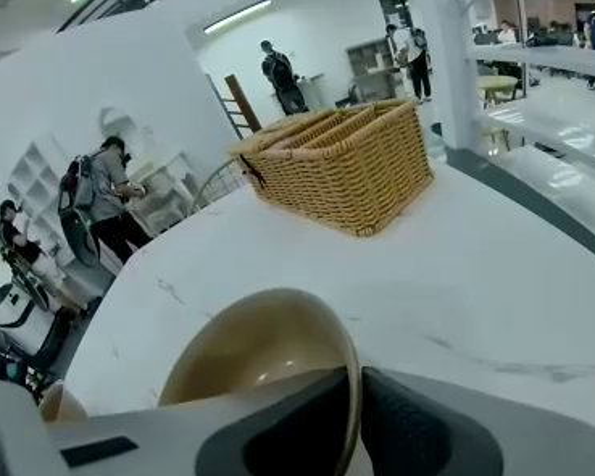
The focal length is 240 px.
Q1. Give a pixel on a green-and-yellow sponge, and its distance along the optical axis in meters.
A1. I can't see the green-and-yellow sponge here.

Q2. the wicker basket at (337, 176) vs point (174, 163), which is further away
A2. point (174, 163)

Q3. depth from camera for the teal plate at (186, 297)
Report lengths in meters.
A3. I can't tell, because I don't see any teal plate.

